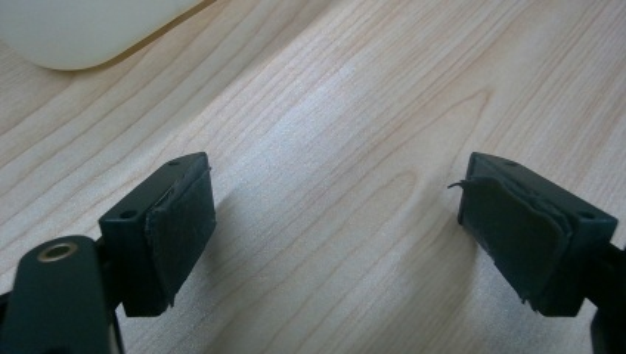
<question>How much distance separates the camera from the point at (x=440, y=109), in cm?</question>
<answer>12.0 centimeters</answer>
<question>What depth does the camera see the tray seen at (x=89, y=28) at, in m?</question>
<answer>0.124 meters</answer>
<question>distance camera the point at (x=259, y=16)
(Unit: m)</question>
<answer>0.140 meters</answer>
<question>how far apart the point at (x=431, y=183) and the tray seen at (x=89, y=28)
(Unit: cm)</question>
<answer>14.1 centimeters</answer>
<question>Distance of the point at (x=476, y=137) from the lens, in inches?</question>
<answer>4.5 inches</answer>
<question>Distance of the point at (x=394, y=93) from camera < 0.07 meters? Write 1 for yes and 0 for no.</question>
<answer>0</answer>
